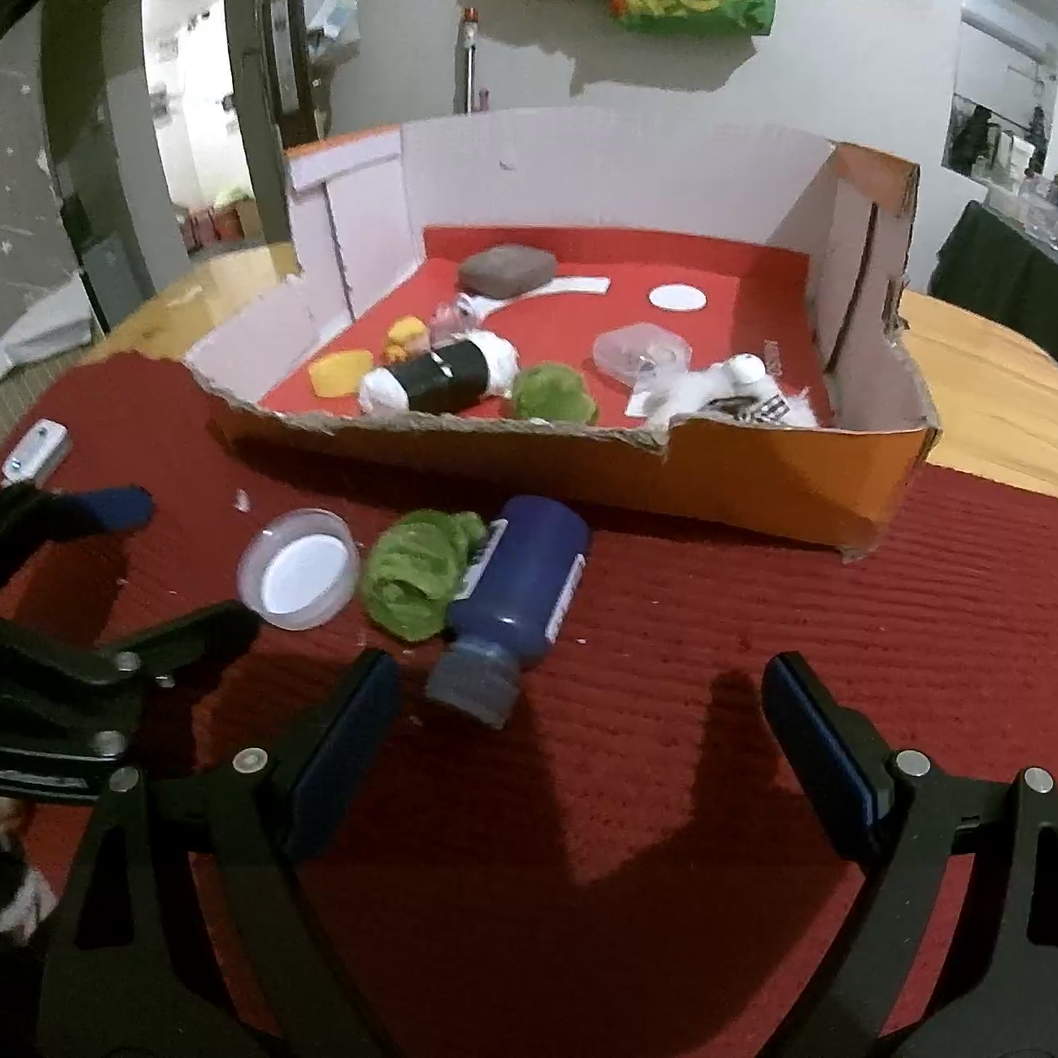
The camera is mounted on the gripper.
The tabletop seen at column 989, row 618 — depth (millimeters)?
122 mm.
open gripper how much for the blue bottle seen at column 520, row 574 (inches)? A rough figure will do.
1 in.
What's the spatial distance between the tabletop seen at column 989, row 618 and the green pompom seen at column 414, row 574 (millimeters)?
178 mm.
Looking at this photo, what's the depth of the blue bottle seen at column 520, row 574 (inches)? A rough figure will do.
5 in.
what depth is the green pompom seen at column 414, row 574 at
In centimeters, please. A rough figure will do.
12 cm.
